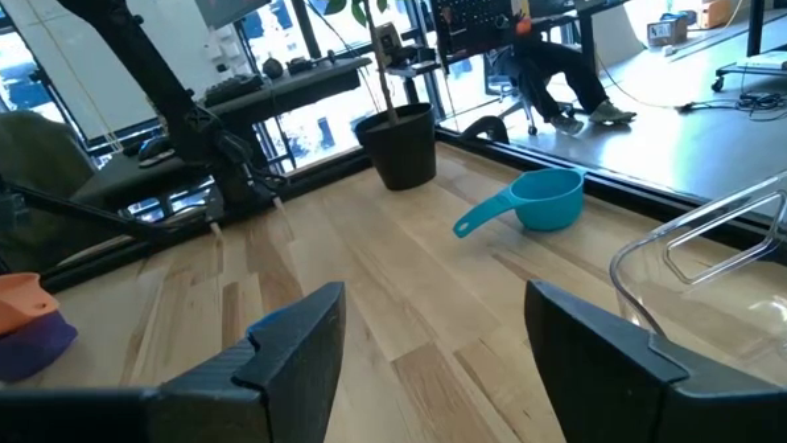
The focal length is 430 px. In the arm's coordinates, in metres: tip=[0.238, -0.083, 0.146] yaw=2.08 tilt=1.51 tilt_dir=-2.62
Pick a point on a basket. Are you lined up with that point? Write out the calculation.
Basket: at (722, 296)
Going straight down, the gripper lands: below the image
Error right in the image: about 0.179 m
Error up in the image: about 0.154 m
Image right, in the arm's axes = (cos(yaw), sin(yaw)) = (cos(2.08), sin(2.08)) = (-0.487, 0.873)
Image up, in the arm's axes = (-sin(yaw), cos(yaw)) = (-0.873, -0.487)
Move = error right * image right + error up * image up = 0.179 * (-0.487, 0.873) + 0.154 * (-0.873, -0.487) = (-0.222, 0.081) m
Goal = tip + move = (0.238, -0.083) + (-0.222, 0.081) = (0.016, -0.002) m
Length of the move = sqrt((-0.222)^2 + 0.081^2) = 0.236 m
Lined up (within 0.02 m)? 0.236 >= 0.02, so no
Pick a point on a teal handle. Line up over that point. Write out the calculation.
Teal handle: at (502, 202)
Going straight down, the gripper lands: below the image
Error right in the image: about 0.063 m
Error up in the image: about 0.298 m
Image right, in the arm's axes = (cos(yaw), sin(yaw)) = (cos(2.08), sin(2.08)) = (-0.487, 0.873)
Image up, in the arm's axes = (-sin(yaw), cos(yaw)) = (-0.873, -0.487)
Move = error right * image right + error up * image up = 0.063 * (-0.487, 0.873) + 0.298 * (-0.873, -0.487) = (-0.291, -0.090) m
Goal = tip + move = (0.238, -0.083) + (-0.291, -0.090) = (-0.053, -0.173) m
Length of the move = sqrt((-0.291)^2 + (-0.090)^2) = 0.305 m
Lined up to begin with (within 0.02 m)? 0.305 >= 0.02, so no
